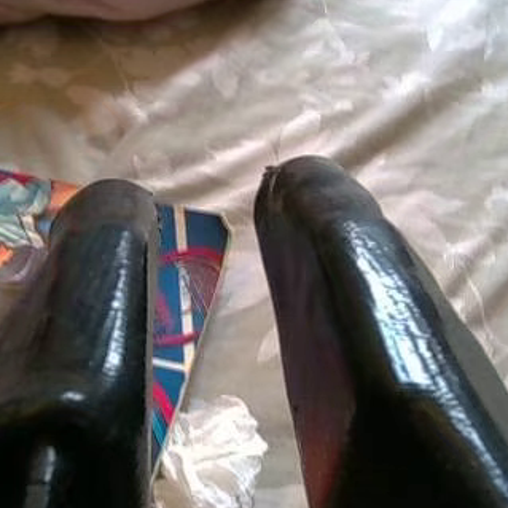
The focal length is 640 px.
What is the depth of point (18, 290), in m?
0.289
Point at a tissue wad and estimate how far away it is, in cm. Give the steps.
Location: (204, 473)
Endpoints: (160, 454), (255, 486)
Span in pixels = √((255 − 160)² + (486 − 454)²) = 100 px
True span ≈ 3.9 cm
Distance from the camera = focal length × true span / span in pixels = 640 × 3.9 / 100 = 25.0 cm
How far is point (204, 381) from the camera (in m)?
0.281
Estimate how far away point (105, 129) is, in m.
0.363
